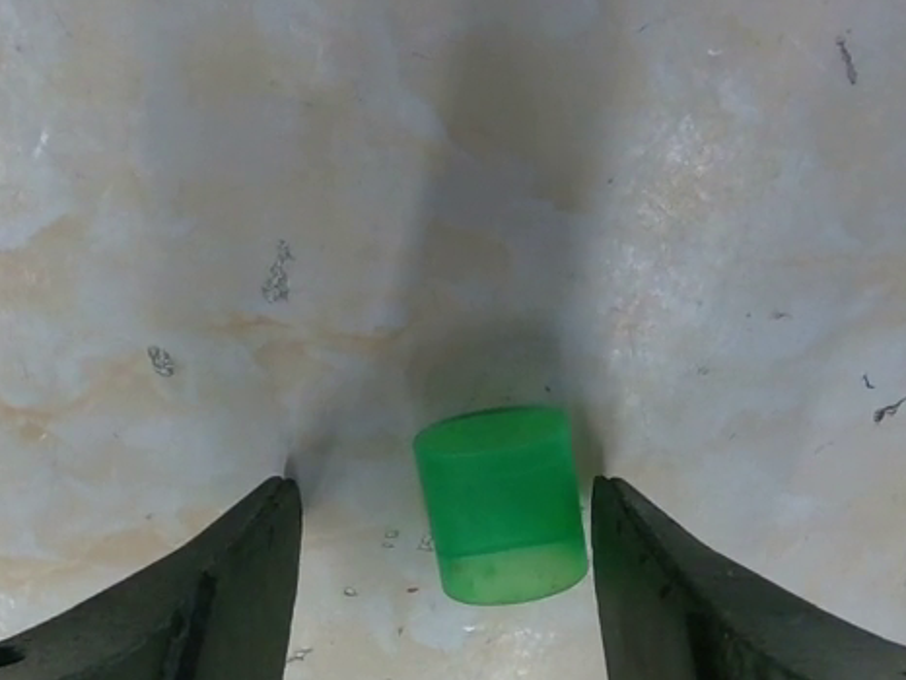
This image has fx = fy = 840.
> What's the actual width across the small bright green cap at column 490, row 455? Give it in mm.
25 millimetres
